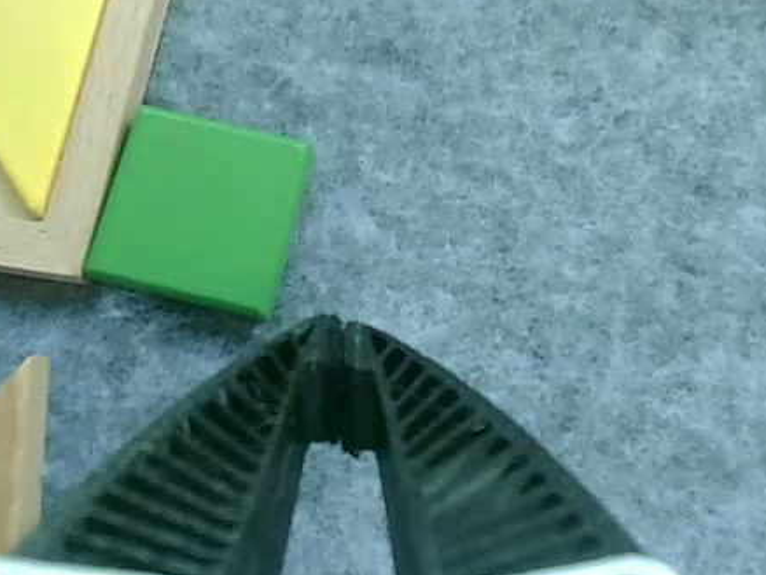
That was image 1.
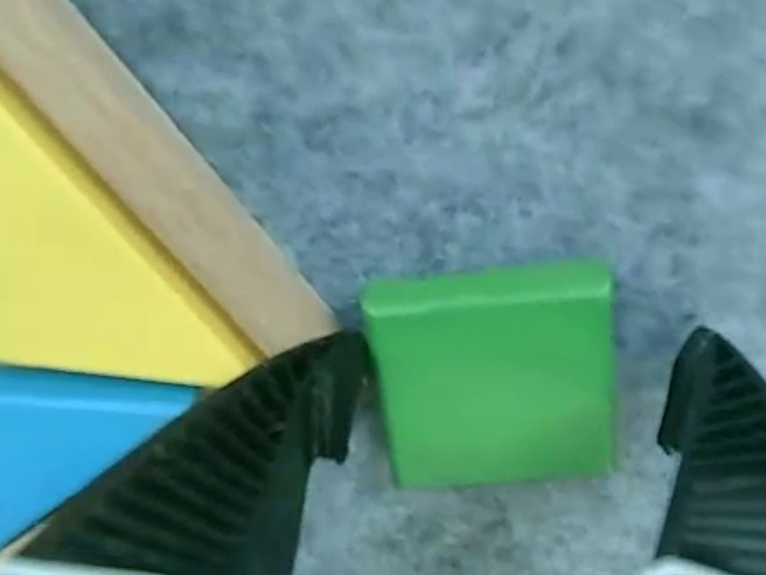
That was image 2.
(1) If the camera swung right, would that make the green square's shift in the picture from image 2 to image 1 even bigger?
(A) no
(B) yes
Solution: (B)
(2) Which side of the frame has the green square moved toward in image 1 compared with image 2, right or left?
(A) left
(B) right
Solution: (A)
